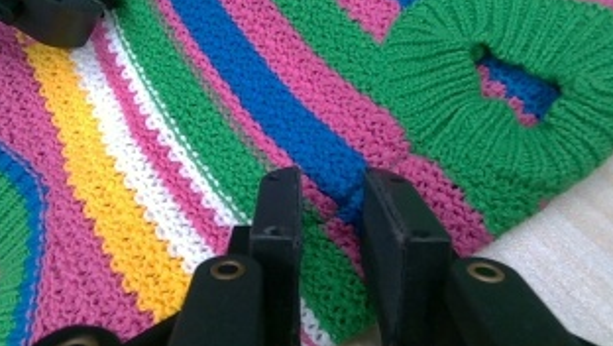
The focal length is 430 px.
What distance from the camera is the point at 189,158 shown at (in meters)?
0.12

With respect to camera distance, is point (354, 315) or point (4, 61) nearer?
point (354, 315)

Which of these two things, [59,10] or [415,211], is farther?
[59,10]

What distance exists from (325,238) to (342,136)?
3.3 centimetres

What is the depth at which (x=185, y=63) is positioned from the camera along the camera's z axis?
13.1cm

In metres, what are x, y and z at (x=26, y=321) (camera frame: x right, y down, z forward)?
(-0.068, 0.036, 0.101)

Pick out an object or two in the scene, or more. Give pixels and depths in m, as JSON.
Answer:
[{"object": "green arm cuff", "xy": [515, 83], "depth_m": 0.120}]

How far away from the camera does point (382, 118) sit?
0.11 meters

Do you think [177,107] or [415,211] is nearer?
[415,211]

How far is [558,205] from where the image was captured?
11.1 cm

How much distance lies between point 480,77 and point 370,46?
32 mm

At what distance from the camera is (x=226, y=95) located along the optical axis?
4.97 inches

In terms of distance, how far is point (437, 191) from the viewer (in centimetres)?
9.1

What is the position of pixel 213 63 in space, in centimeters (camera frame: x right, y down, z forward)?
(-2.9, -3.4, 13.1)

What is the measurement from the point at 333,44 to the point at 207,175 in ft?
0.17

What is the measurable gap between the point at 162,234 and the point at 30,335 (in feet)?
0.12

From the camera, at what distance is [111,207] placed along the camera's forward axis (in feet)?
0.38

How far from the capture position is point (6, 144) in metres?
0.13
